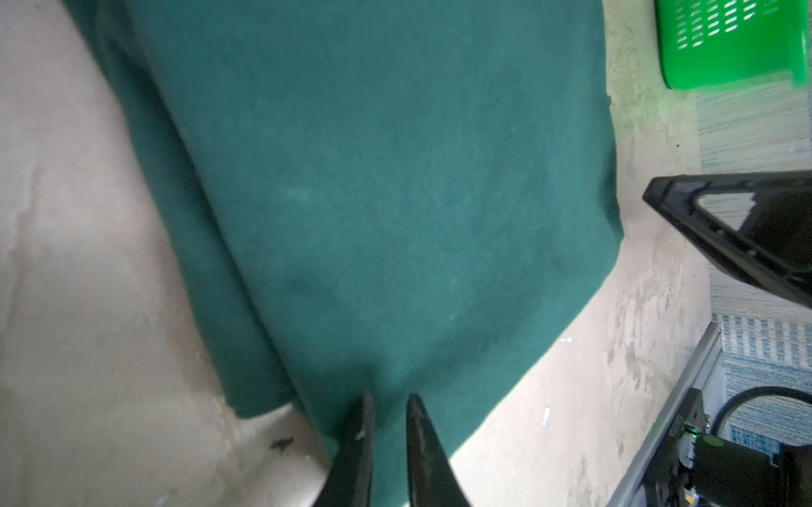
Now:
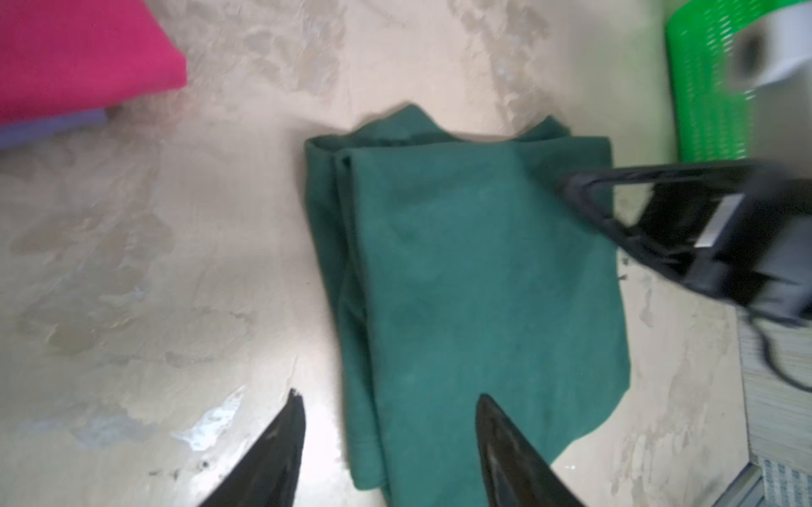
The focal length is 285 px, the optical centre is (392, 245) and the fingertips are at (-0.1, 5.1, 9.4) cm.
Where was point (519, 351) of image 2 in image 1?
[499, 171]
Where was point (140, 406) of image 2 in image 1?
out of view
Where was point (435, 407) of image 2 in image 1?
[368, 257]
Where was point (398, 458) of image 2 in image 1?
[304, 346]
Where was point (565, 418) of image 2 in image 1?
[577, 264]
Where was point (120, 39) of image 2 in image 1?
out of view
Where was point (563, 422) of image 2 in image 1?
[578, 270]
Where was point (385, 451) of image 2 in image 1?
[272, 334]
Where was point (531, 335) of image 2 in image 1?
[516, 145]
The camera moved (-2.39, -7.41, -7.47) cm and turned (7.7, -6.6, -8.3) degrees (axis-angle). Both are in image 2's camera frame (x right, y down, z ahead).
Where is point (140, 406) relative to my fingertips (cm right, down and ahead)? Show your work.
Match in image 1: out of view, so can't triangulate
Depth ≈ 12.1 cm
Right of the camera ≈ -10.7 cm
Down from the camera ≈ 6.4 cm
Offset = (right, down, depth) - fingertips = (-10.7, 6.4, 12.1) - (-0.1, 5.1, 9.4) = (-10.6, 1.3, 2.7) cm
Would closing now pinch that exact spot? no
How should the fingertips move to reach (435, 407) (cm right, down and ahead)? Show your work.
Match in image 1: (368, 257)
Lens distortion: small, but non-square pixels can throw off triangulation
Depth ≈ 16.8 cm
Right of the camera ≈ 2.6 cm
Down from the camera ≈ 9.0 cm
Offset = (right, down, depth) - fingertips = (2.6, 9.0, 16.8) - (-0.1, 5.1, 9.4) = (2.7, 3.9, 7.4) cm
Would closing now pinch that exact spot? no
